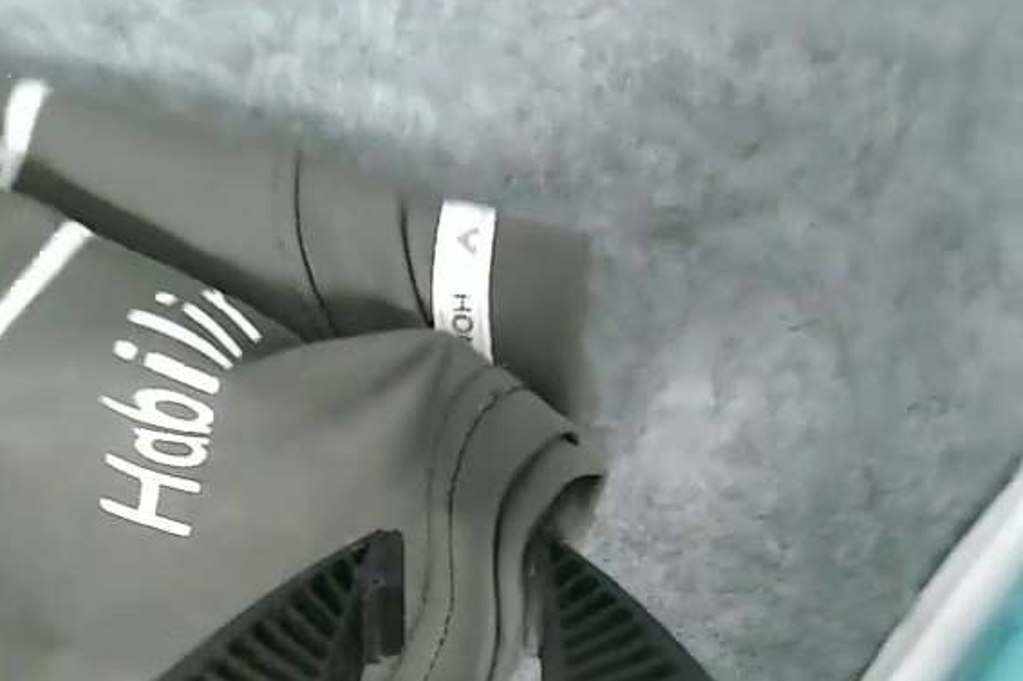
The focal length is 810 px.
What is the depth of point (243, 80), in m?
0.158
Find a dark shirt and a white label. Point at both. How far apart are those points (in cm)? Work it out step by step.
Dark shirt: pixel (140, 445), depth ~ 14.9 cm
White label: pixel (463, 270), depth ~ 15.0 cm
Offset across the image ~ 6.7 cm
Depth offset = 15.0 - 14.9 = 0.1 cm
Straight-line distance = sqrt(offset across the image**2 + depth offset**2) = sqrt(6.7**2 + 0.1**2) = 6.7 cm
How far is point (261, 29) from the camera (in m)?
0.155
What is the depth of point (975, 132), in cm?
16.0
